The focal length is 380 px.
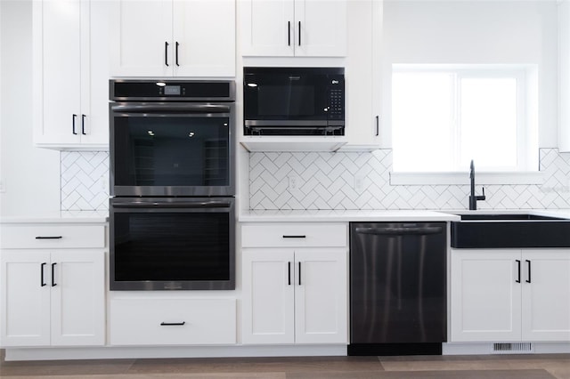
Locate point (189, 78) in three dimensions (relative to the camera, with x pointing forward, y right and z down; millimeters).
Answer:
(2402, -603, -699)

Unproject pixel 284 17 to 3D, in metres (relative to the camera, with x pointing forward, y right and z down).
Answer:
(2.43, 0.00, -1.10)

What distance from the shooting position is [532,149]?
3.15 m

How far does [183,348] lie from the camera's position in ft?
8.04

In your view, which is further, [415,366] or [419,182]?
[419,182]

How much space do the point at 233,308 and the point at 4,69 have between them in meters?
2.57

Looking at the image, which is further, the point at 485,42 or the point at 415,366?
the point at 485,42

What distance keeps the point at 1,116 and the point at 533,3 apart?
4.30 meters

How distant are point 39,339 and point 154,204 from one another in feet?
3.57

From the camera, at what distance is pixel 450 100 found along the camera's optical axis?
3.21 metres

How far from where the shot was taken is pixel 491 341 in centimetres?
241

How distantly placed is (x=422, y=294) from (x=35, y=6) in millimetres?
3113

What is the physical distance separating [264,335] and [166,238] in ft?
2.80

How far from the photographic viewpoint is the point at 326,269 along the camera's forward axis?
2375 millimetres

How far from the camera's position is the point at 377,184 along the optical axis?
121 inches

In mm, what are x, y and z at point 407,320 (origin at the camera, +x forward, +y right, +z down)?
(2385, 766, 822)

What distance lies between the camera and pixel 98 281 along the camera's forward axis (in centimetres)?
233

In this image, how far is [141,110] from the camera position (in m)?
2.34

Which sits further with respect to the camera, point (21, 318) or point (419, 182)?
point (419, 182)

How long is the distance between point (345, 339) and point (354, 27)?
6.74ft

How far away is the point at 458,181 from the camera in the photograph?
3.10m
